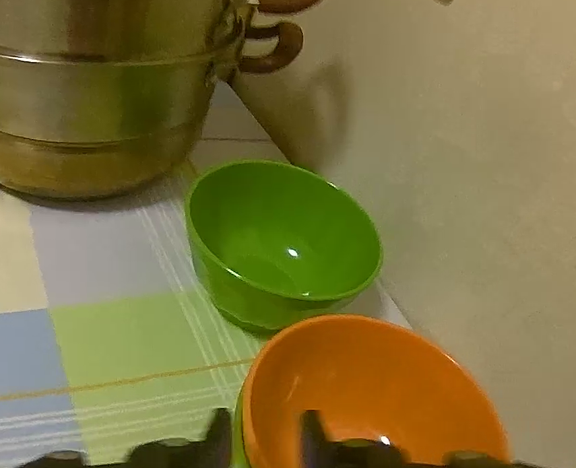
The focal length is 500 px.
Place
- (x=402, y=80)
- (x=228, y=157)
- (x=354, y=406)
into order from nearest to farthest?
(x=354, y=406), (x=402, y=80), (x=228, y=157)

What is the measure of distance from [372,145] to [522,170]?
169 mm

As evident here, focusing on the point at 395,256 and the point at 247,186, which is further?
the point at 395,256

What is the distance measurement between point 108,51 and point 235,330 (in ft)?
0.751

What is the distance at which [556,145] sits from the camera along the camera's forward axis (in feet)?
1.033

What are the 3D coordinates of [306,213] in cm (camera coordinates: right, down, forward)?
(1.5, -1.8, 41.9)

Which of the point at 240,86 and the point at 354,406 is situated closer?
the point at 354,406

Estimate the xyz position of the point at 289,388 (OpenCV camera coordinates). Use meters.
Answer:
(0.001, 0.089, 0.279)

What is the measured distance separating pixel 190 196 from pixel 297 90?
28.1 cm

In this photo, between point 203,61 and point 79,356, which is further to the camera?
point 203,61

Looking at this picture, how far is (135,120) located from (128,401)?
215mm

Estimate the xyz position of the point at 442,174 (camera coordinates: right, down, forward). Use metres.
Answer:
(0.130, -0.052, 0.408)

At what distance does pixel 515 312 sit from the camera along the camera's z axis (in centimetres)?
35.2

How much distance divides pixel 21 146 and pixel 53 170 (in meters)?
0.034

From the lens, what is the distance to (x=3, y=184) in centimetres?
39.1

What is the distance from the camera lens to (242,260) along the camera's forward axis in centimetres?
41.0

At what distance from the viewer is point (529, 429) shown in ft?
1.107

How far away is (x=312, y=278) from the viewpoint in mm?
409

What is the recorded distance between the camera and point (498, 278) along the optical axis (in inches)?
14.39

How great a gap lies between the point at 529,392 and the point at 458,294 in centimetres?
10.2

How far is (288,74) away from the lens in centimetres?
59.0

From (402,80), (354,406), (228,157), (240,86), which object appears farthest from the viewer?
(240,86)

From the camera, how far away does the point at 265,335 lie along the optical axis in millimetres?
378
